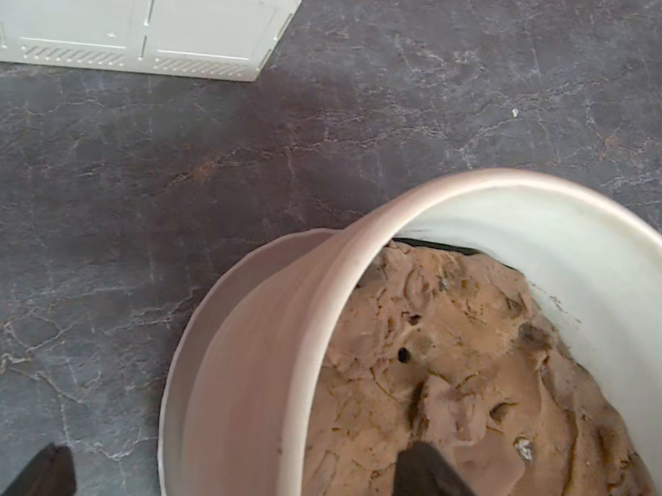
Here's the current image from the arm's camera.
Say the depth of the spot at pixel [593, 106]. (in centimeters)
50.0

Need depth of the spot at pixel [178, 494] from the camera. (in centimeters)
27.7

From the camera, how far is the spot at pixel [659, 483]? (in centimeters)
26.3

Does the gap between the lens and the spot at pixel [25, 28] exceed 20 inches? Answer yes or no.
No

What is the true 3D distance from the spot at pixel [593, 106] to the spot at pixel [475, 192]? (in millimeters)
371

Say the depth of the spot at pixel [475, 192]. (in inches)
7.5

